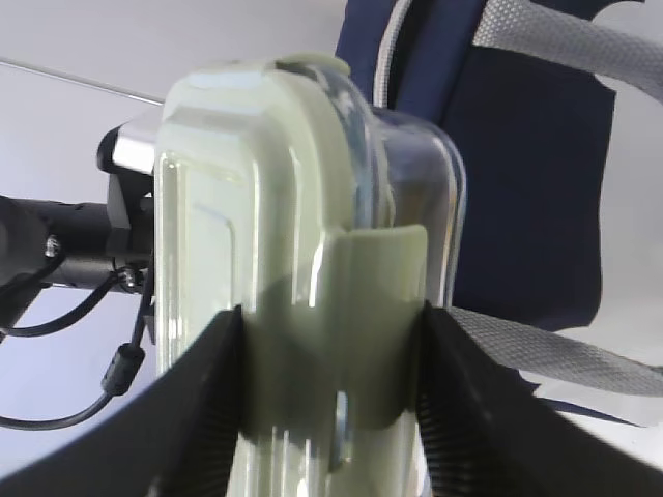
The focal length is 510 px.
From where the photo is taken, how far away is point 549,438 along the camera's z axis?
0.222 ft

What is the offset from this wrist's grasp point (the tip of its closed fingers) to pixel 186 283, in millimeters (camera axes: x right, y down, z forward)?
(-42, -10, 30)

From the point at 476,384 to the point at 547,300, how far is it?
0.545ft

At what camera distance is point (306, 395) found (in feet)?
0.339

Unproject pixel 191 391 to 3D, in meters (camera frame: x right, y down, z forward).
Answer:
(-0.023, 0.026, 0.081)

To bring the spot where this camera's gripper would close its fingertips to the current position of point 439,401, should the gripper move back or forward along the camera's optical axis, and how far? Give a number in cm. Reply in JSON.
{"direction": "back", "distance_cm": 2.8}

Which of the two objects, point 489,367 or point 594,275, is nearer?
point 489,367

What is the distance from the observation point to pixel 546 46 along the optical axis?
19.3 centimetres

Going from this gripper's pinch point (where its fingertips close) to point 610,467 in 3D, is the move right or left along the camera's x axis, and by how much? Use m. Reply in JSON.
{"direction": "right", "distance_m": 0.034}

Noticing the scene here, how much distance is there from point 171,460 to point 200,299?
82 millimetres

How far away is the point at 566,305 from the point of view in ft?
0.773

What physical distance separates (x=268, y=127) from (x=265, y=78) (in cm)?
1.2

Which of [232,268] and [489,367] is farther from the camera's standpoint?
[232,268]

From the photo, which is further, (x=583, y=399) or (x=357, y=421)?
(x=583, y=399)

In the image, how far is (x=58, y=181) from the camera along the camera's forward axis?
850 millimetres

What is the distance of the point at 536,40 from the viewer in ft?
0.629

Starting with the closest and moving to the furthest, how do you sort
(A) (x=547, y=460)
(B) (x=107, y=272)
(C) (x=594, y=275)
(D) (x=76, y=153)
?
(A) (x=547, y=460) < (C) (x=594, y=275) < (B) (x=107, y=272) < (D) (x=76, y=153)

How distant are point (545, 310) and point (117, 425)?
0.204 m

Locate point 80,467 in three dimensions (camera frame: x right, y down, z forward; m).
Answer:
(-0.030, 0.029, 0.062)

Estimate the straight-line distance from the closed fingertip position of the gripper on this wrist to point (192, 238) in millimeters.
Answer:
51

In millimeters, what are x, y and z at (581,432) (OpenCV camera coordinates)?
(34, 28, 70)

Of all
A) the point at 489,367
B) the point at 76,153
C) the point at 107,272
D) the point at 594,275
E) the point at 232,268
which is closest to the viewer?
the point at 489,367

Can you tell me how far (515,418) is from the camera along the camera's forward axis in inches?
2.87

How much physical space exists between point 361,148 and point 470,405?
0.051 meters

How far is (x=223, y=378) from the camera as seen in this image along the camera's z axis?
9.1cm

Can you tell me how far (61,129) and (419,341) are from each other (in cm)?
89.2

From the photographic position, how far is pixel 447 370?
0.089 metres
